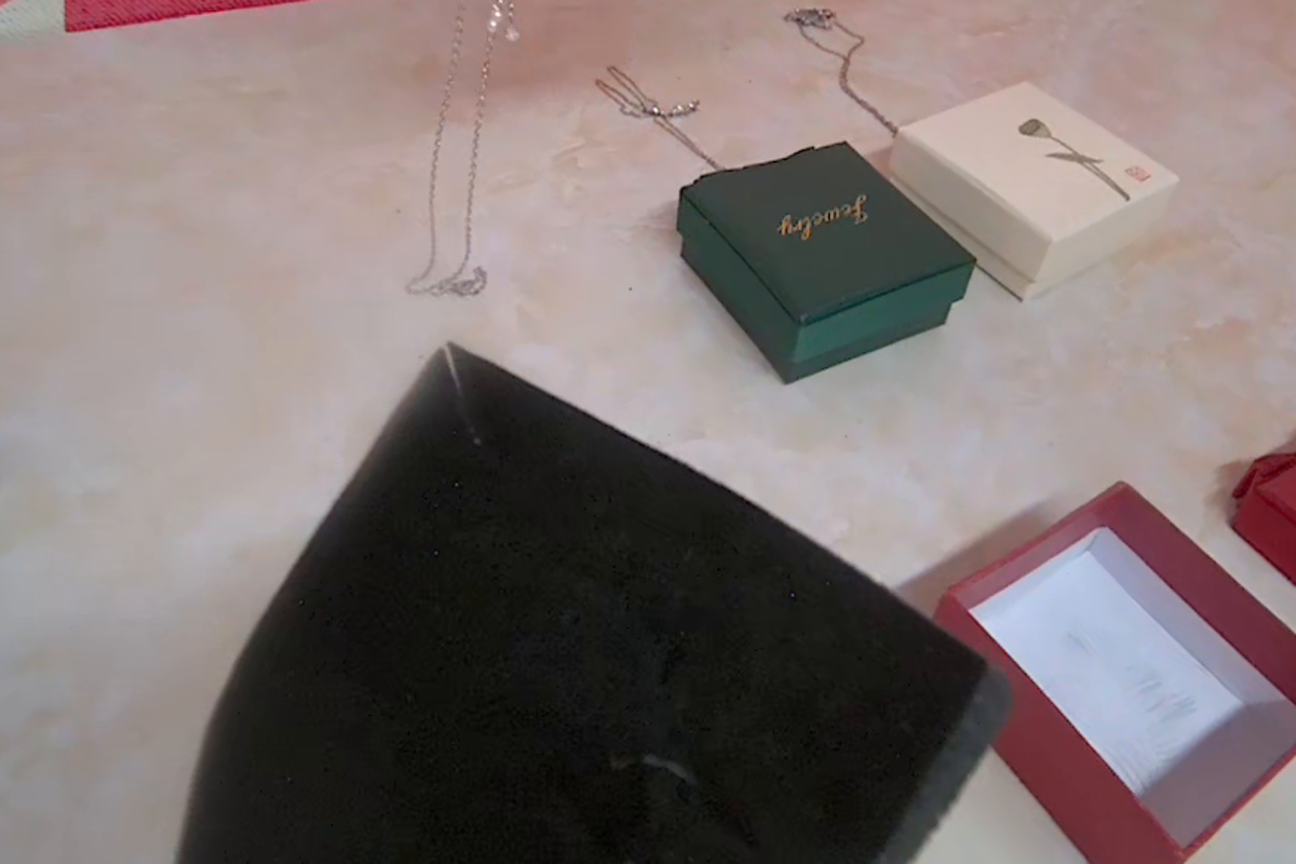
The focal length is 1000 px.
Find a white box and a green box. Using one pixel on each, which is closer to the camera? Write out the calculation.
White box: at (1046, 194), depth ~ 41.4 cm
Green box: at (818, 256), depth ~ 37.3 cm
Comparison: 37.3 < 41.4
Answer: green box
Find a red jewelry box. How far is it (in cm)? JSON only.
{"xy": [1173, 694], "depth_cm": 29.6}
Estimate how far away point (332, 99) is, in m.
0.48
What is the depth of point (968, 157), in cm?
42.8
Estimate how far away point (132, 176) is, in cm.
42.7
